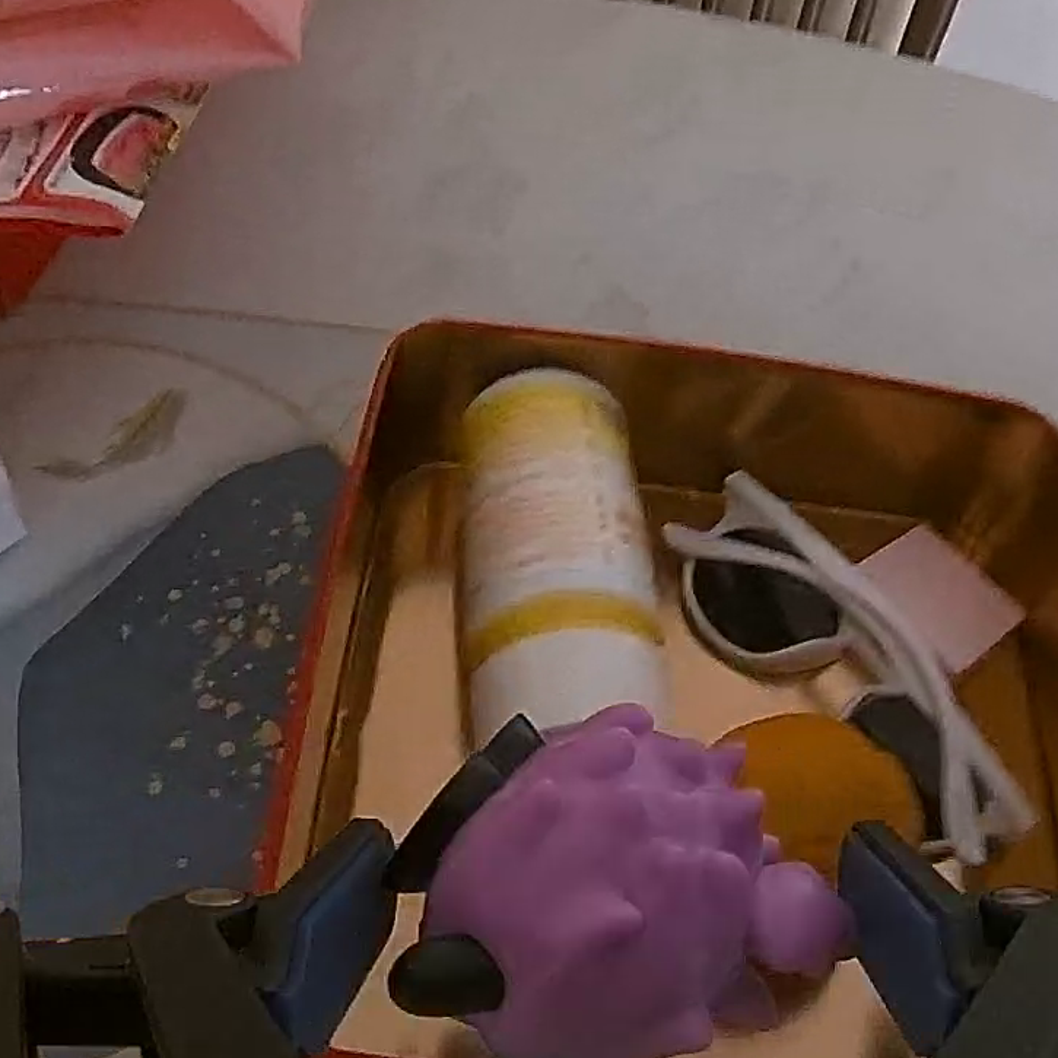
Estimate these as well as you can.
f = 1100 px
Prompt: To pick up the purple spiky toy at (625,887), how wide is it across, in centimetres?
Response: 4.6 cm wide.

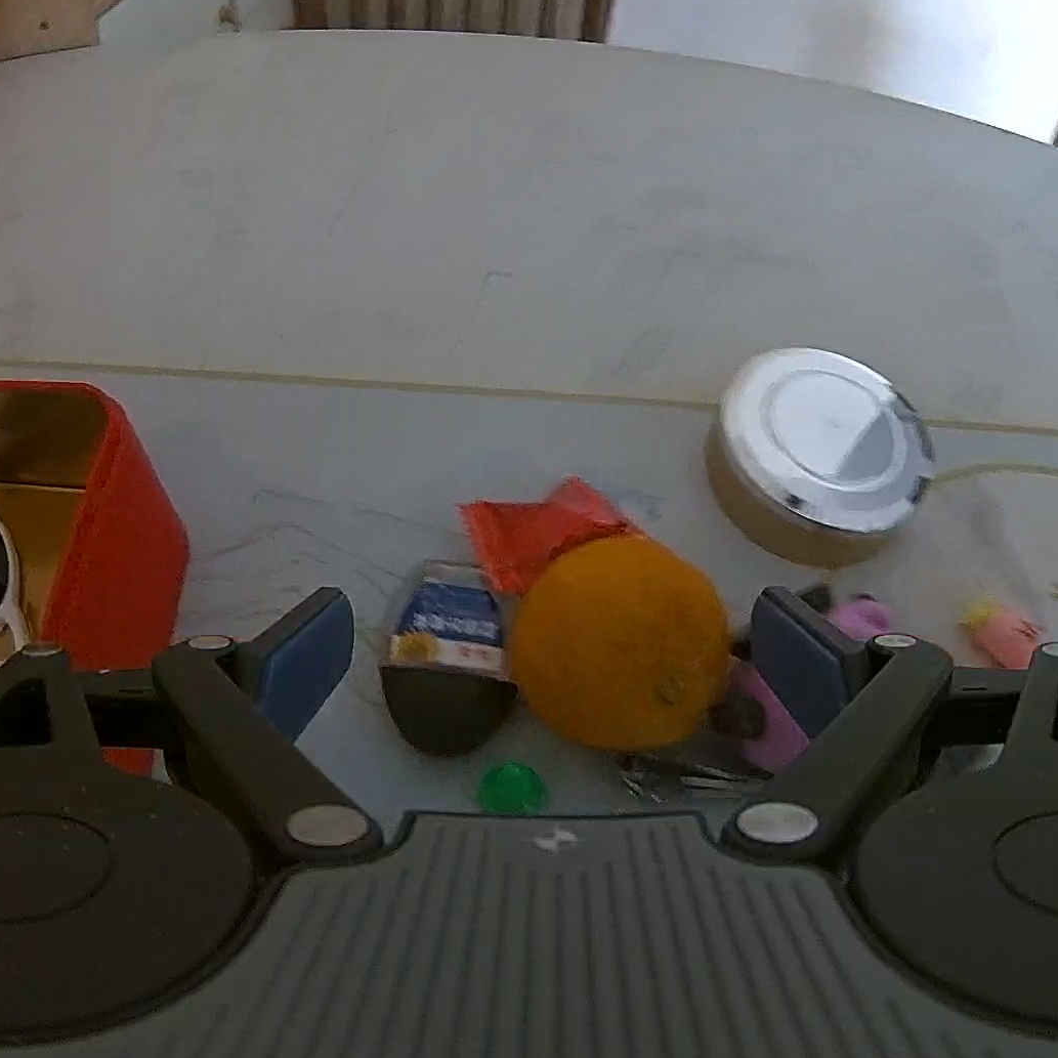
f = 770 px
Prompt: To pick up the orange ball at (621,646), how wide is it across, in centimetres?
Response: 5.1 cm wide.

